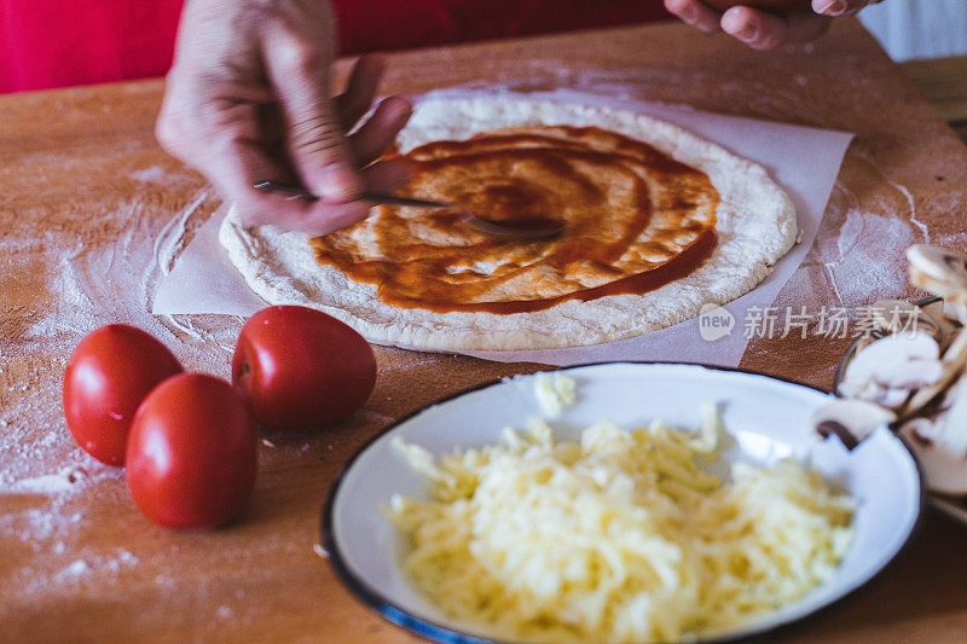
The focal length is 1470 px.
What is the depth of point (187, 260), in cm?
79.4
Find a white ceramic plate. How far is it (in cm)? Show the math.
Pixel: (631, 406)
Opposite edges: (331, 493), (907, 450)
Span in the image = √((907 - 331)² + (493 - 450)²) = 578 px
Real span ≈ 22.1 cm
Depth = focal length × real span / span in the image = 1470 × 22.1 / 578 = 56.2 cm
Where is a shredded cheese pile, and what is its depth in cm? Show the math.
Pixel: (615, 533)
Opposite edges: (394, 522), (851, 537)
Span in the image = √((851 - 394)² + (537 - 522)²) = 457 px
Real span ≈ 16.3 cm
Depth = focal length × real span / span in the image = 1470 × 16.3 / 457 = 52.4 cm
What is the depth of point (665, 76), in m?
1.013
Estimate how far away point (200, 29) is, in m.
0.726
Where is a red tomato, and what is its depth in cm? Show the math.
Pixel: (191, 453)
Opposite edges: (185, 527), (198, 373)
Span in the image = √((198 - 185)² + (527 - 373)²) = 155 px
Real span ≈ 5.9 cm
Depth = focal length × real span / span in the image = 1470 × 5.9 / 155 = 56.0 cm
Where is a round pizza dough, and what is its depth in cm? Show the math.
Pixel: (562, 323)
Opposite edges: (243, 274), (794, 216)
Span in the image = √((794 - 243)² + (274 - 216)²) = 554 px
Real span ≈ 28.8 cm
Depth = focal length × real span / span in the image = 1470 × 28.8 / 554 = 76.4 cm
